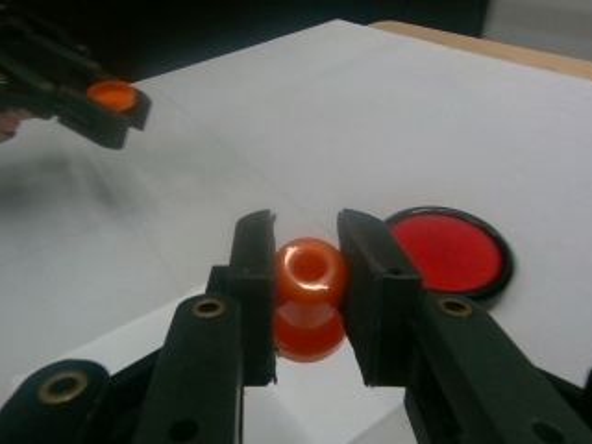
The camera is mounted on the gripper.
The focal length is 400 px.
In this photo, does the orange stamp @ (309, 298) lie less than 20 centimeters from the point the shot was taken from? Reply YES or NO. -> YES.
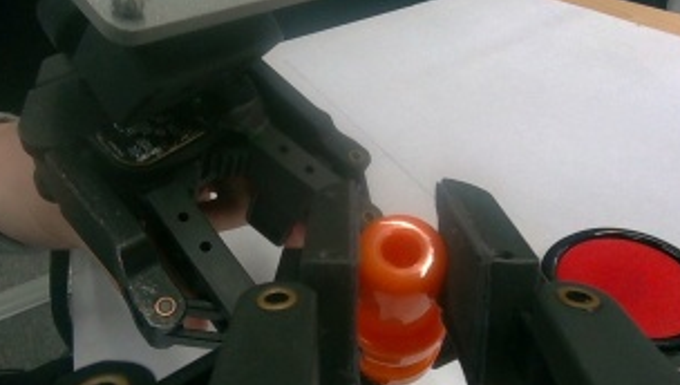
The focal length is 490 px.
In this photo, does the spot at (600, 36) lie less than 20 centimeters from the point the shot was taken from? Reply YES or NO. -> NO.
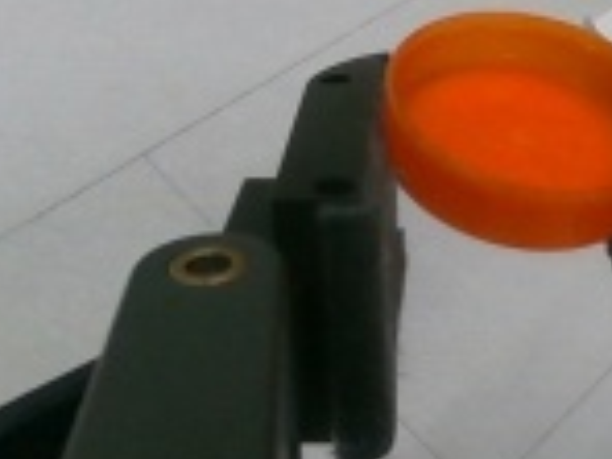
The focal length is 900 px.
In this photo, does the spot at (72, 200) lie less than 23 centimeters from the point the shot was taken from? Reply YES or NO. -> YES.
